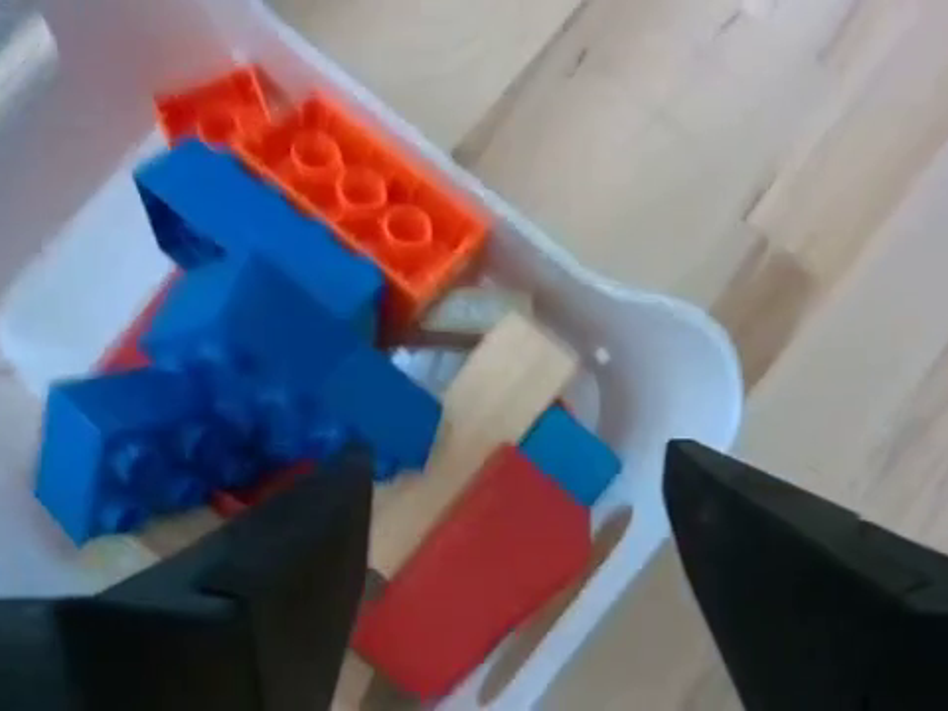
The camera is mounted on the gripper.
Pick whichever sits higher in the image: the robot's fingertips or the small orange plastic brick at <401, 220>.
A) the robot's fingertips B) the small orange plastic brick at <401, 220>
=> B
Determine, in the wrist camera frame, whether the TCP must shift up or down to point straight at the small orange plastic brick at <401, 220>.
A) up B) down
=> A
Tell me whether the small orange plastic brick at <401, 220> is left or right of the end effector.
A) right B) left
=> B
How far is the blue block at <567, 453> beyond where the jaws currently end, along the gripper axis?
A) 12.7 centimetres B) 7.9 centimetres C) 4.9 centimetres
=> C
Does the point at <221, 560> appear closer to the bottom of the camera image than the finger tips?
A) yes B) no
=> A
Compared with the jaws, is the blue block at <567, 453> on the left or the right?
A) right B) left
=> A
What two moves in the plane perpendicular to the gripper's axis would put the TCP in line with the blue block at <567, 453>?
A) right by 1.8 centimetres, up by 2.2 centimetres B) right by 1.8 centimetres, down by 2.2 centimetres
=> B
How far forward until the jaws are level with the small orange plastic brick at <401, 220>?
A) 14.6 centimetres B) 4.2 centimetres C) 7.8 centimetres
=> C
